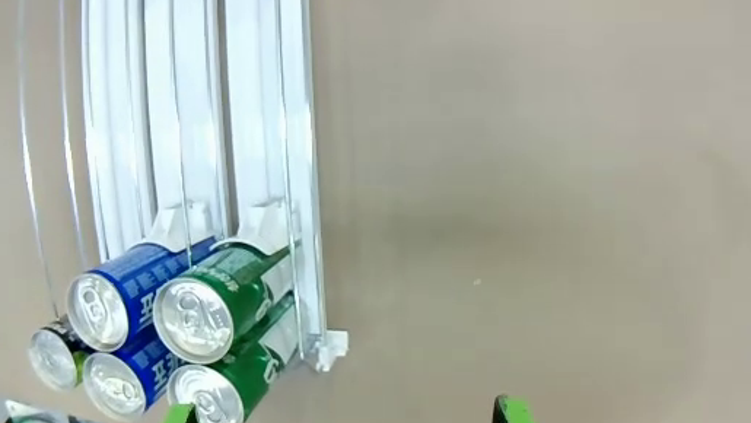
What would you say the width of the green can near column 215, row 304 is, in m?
0.048 metres
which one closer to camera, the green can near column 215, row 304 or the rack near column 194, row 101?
the green can
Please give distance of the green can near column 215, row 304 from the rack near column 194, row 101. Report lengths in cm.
19.3 centimetres
